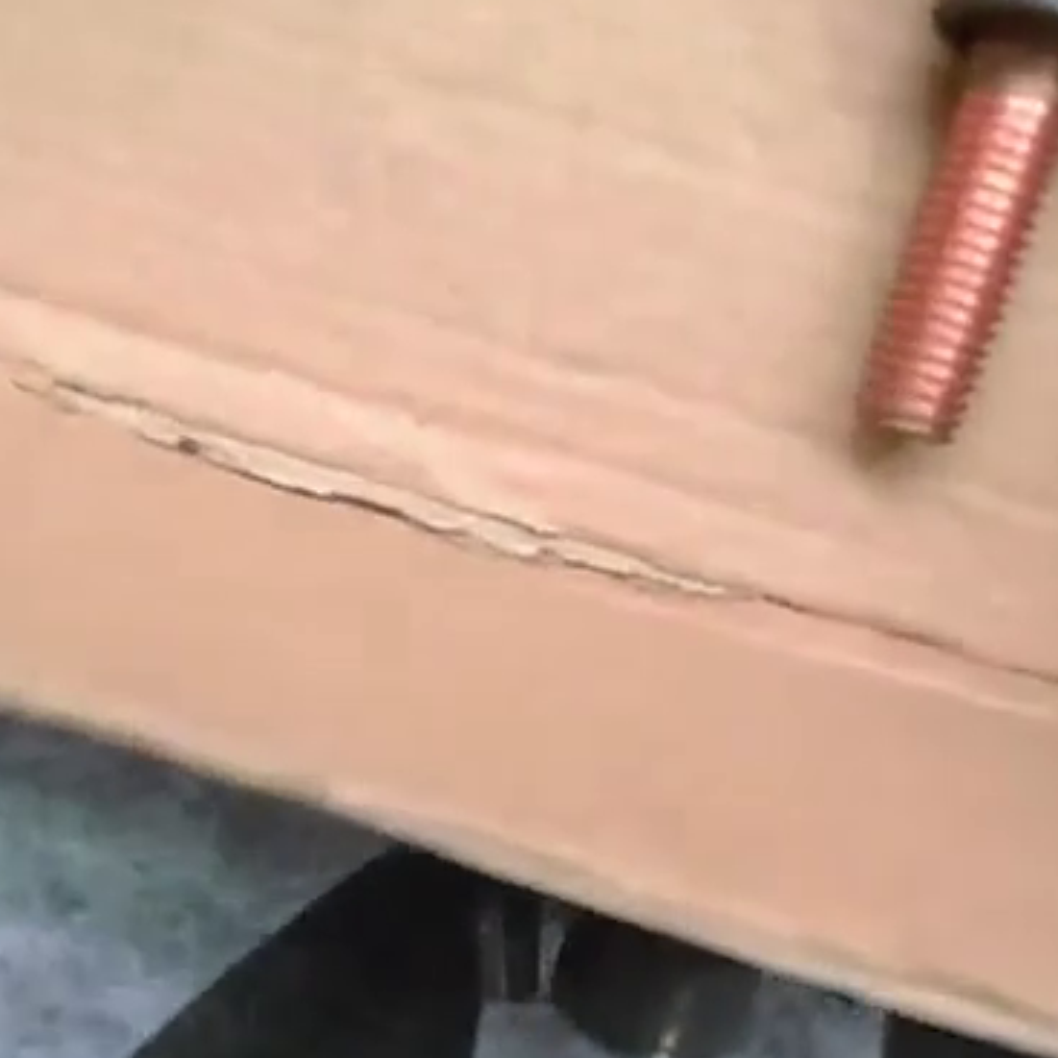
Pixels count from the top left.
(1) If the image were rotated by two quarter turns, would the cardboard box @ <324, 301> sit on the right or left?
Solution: right
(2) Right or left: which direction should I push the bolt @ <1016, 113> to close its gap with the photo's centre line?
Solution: left
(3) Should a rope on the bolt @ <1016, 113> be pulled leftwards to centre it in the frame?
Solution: yes
